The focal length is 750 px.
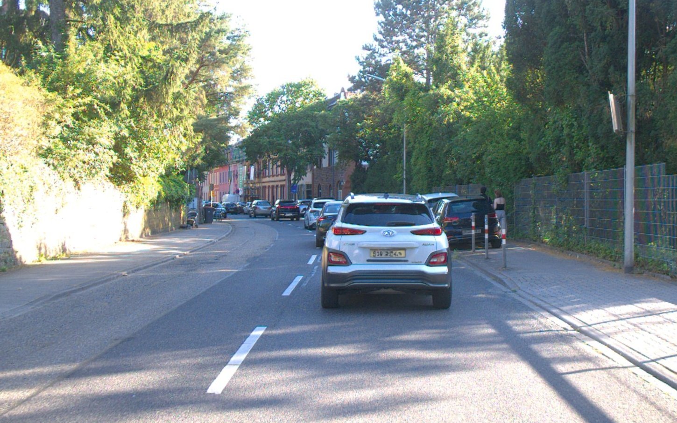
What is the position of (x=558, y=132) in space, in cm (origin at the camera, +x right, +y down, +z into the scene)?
(576, -197, 1943)

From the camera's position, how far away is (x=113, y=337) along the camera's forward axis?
345 inches

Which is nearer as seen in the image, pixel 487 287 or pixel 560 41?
pixel 487 287

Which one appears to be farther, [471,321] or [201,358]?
[471,321]

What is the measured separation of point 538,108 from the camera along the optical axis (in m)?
22.7

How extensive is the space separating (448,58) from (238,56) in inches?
664

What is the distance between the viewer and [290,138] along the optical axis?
75071 mm

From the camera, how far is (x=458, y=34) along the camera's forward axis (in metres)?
39.9

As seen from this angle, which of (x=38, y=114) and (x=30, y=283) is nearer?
(x=30, y=283)

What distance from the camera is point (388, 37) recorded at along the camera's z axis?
51.3 m

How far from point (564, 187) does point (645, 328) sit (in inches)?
427

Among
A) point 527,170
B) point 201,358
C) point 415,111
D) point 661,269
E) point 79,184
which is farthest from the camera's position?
point 415,111

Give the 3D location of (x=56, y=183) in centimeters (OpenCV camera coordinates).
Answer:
(-731, -70, 2000)

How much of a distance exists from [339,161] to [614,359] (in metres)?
57.8

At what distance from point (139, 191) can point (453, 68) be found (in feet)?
59.8

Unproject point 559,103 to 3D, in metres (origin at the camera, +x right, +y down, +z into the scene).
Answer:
(5.73, -2.67, 19.24)

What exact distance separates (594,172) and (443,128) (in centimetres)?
2050

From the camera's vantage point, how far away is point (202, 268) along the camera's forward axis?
1737 centimetres

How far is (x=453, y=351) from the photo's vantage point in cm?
750

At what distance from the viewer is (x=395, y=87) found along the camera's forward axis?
4137cm

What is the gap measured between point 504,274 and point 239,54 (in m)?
38.1

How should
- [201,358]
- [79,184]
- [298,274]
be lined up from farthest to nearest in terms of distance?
[79,184]
[298,274]
[201,358]

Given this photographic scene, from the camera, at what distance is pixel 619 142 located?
15946mm
